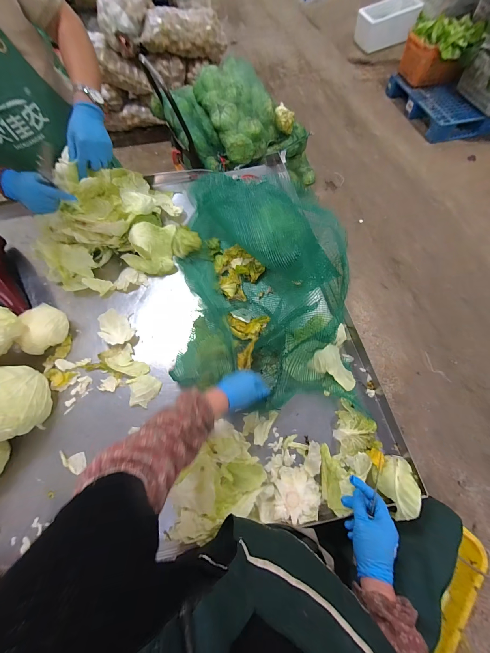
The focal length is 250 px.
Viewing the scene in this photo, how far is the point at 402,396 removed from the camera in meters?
1.397

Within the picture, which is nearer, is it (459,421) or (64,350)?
(64,350)

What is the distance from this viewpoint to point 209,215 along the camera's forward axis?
2.647ft

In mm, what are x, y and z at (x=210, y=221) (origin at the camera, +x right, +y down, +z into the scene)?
(-114, -346, 817)

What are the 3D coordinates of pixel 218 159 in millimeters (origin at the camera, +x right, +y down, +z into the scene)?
(-179, -1138, 1697)

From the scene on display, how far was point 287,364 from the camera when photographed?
1.889ft

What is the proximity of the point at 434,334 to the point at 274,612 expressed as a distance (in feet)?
5.873

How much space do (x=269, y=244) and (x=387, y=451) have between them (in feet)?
1.852

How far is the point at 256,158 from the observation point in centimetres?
168.7

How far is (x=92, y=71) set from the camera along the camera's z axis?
0.716 m

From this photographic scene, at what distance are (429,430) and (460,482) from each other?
0.861 ft

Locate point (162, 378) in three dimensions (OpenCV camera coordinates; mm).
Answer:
(-208, 131, 629)

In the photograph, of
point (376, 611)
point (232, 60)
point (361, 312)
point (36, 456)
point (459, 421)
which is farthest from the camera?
point (232, 60)

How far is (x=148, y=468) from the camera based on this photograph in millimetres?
341

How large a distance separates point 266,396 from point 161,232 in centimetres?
59.7

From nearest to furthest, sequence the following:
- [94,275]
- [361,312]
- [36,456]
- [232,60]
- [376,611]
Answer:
[376,611] < [36,456] < [94,275] < [361,312] < [232,60]

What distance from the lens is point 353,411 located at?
555 mm

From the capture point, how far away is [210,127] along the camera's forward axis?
1634mm

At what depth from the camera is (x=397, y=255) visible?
74.07 inches

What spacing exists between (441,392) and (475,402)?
16.4 cm

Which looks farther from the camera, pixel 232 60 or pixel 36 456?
pixel 232 60

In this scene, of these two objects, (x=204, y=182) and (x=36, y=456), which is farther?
(x=204, y=182)

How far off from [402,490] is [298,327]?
0.379 meters
